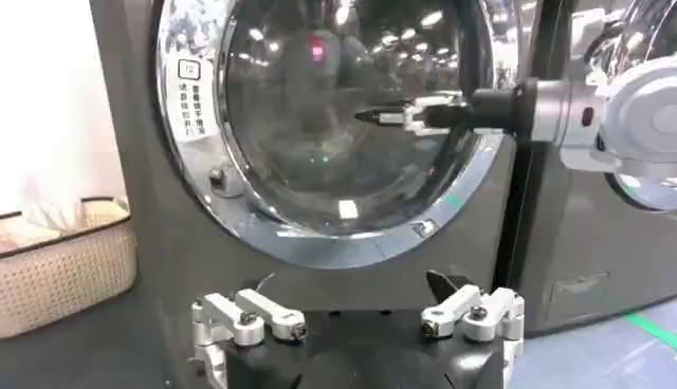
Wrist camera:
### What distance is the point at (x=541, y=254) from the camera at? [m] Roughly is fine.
Close to 0.76 m.

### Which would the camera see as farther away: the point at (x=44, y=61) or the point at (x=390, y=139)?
the point at (x=44, y=61)

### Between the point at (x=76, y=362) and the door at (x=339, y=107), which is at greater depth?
the point at (x=76, y=362)

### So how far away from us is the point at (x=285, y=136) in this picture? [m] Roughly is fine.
0.53 m or so.

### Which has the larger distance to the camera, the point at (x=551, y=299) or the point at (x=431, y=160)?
That would be the point at (x=551, y=299).

